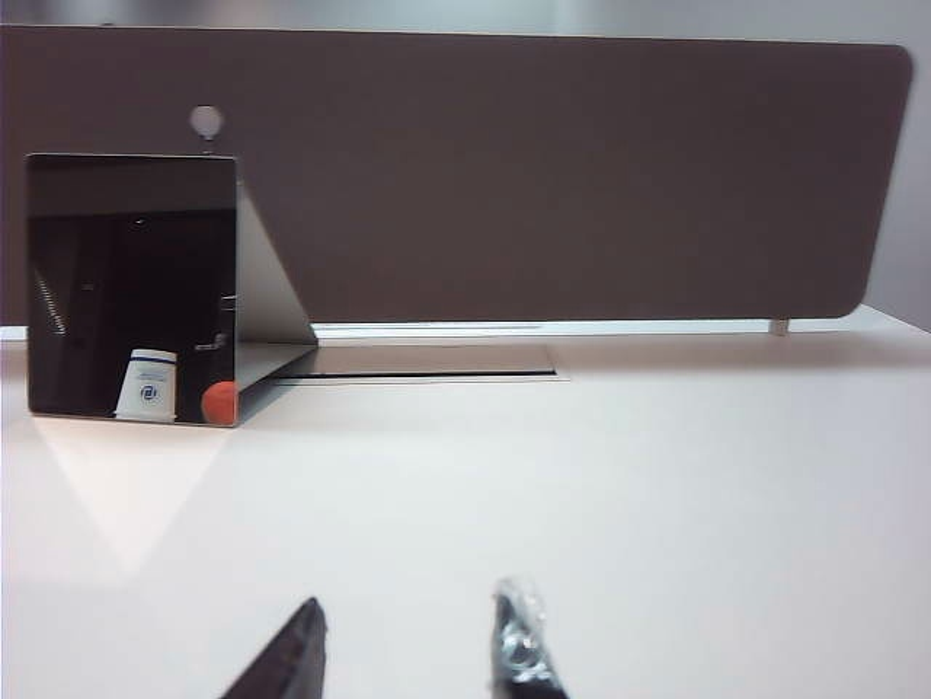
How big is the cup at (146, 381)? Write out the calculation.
Actual size: about 6.4 cm
Edge pixels: (144, 420), (149, 349)
Size in pixels = sqrt((149 - 144)^2 + (420 - 349)^2) = 71 px
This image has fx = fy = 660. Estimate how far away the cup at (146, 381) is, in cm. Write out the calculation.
Distance from the camera = focal length * actual size / size in pixels = 660 * 6.4 / 71 = 59.5 cm
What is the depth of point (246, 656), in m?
0.34
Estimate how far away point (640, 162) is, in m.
0.76
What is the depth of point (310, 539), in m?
0.43
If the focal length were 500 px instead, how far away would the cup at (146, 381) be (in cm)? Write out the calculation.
Distance from the camera = focal length * actual size / size in pixels = 500 * 6.4 / 71 = 45.1 cm
